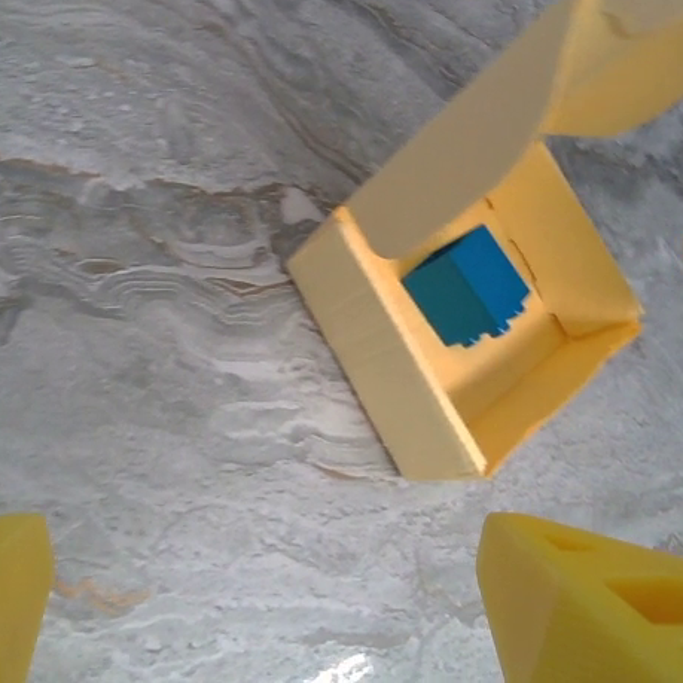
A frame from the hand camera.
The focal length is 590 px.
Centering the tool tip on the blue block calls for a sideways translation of 8.5 centimeters to the right.
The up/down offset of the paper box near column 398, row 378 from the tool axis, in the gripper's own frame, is 3.7 centimeters down.
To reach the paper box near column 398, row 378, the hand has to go right.
